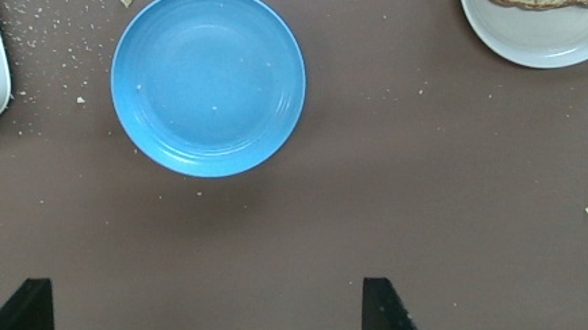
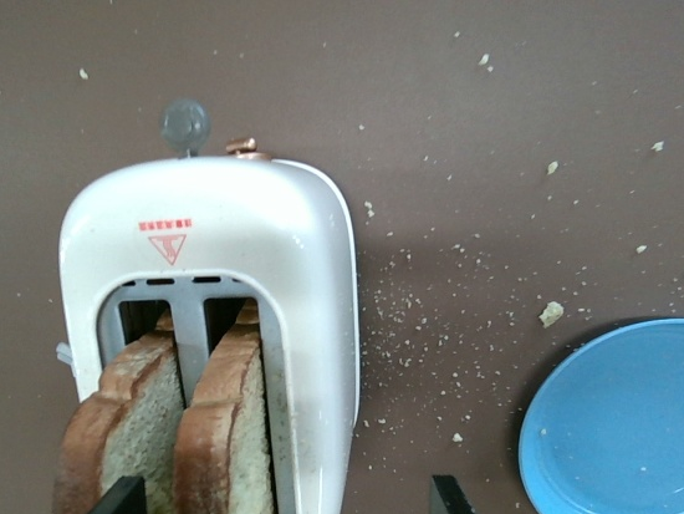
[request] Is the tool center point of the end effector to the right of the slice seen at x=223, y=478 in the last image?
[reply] Yes.
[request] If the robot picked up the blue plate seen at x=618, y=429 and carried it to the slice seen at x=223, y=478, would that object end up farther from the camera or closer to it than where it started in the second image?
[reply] closer
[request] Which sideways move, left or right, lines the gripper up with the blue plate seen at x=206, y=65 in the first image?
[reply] left
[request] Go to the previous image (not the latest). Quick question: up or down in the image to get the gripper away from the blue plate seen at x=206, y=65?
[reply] down
